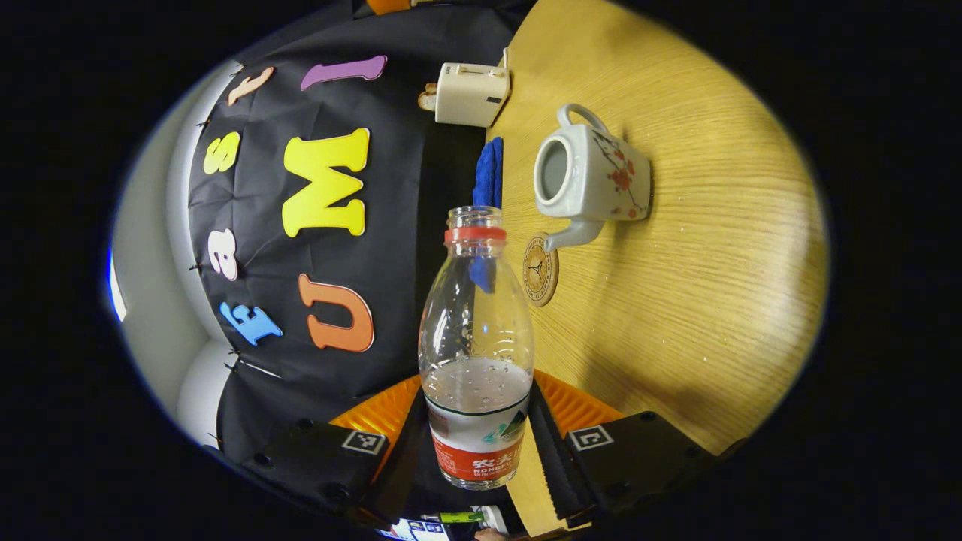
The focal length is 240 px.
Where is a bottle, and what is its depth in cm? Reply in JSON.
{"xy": [476, 336], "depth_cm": 9.3}
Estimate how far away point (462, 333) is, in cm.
9.3
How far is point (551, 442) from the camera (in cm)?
6.5
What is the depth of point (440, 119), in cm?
44.3
